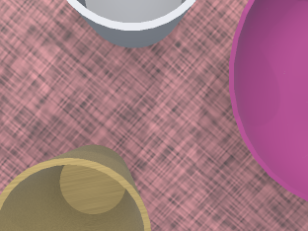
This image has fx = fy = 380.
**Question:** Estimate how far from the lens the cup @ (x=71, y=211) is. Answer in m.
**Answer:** Approximately 0.256 m.

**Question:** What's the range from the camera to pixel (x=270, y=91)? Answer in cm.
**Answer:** Approximately 25.7 cm.

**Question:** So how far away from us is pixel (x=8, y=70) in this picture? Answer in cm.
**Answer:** Approximately 25.5 cm.

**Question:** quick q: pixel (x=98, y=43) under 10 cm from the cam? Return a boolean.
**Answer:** False

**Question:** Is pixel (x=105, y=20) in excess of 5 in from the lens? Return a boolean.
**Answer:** True

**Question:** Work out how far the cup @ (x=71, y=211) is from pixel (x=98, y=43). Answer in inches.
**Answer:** Approximately 4.5 in.

